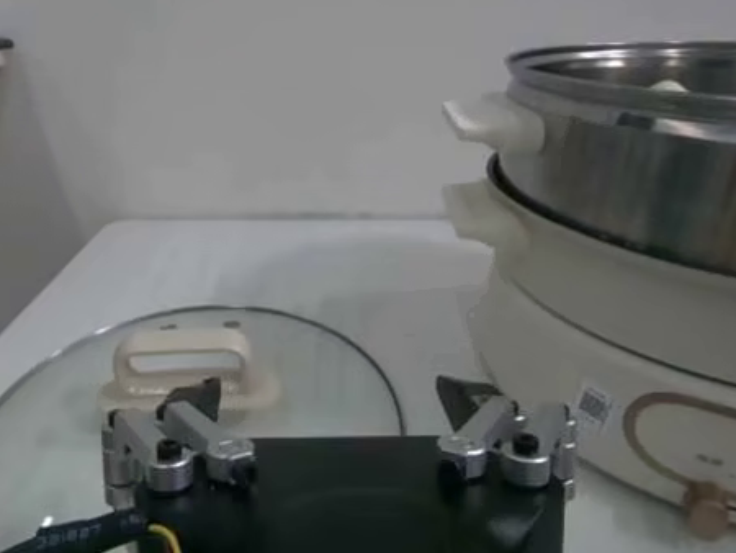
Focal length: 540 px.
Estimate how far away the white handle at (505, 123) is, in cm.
28.2
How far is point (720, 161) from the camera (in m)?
0.217
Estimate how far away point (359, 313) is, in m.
0.482
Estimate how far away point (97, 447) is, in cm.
34.2
